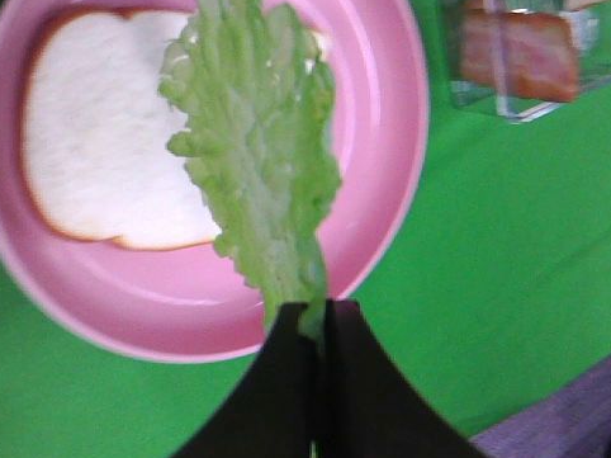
Q1. Point to the bread.
A1. <100, 146>

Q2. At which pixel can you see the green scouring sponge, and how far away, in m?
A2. No green scouring sponge in view.

